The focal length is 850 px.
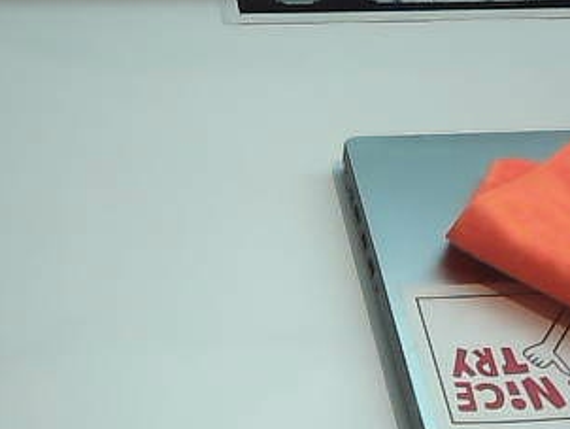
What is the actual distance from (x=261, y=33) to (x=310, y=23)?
0.138 ft

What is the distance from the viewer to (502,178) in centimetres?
48.3

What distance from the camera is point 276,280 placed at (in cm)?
46.3

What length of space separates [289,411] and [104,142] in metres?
0.237

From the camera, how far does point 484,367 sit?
1.309 ft

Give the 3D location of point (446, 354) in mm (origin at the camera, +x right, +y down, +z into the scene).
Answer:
(76, 66, 404)

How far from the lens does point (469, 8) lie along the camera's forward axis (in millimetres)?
717

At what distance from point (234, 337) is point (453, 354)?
10.8 cm

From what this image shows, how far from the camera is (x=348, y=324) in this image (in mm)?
443

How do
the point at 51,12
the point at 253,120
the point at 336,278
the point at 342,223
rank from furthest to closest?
the point at 51,12 > the point at 253,120 > the point at 342,223 > the point at 336,278

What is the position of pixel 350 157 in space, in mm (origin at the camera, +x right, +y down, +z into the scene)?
(39, -34, 516)

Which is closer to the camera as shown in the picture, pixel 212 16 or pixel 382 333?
pixel 382 333

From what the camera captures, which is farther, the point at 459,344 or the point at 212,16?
the point at 212,16

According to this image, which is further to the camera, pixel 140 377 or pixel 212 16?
pixel 212 16

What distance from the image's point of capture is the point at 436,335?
1.350 ft

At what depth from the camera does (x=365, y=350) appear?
16.88 inches

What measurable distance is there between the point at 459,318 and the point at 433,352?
27 millimetres

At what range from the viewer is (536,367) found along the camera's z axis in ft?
1.316

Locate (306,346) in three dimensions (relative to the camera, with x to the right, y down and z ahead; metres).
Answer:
(0.011, 0.067, 0.428)

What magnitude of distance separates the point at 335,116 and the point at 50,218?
207 mm

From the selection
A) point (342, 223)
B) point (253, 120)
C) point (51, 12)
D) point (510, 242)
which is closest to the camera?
point (510, 242)

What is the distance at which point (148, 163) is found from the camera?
53.5cm
